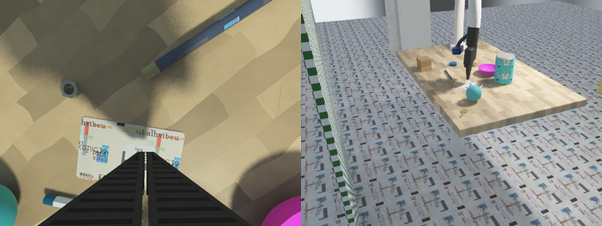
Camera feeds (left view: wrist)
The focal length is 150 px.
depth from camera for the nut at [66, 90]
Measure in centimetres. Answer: About 11.9 centimetres.
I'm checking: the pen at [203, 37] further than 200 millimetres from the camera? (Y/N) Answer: N.
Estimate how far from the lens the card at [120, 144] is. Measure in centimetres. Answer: About 12.3 centimetres.
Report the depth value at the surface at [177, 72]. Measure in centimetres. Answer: About 11.5 centimetres.
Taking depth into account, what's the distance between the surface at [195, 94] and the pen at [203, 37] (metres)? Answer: About 0.040 metres.
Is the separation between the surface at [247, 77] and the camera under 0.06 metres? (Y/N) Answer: N.
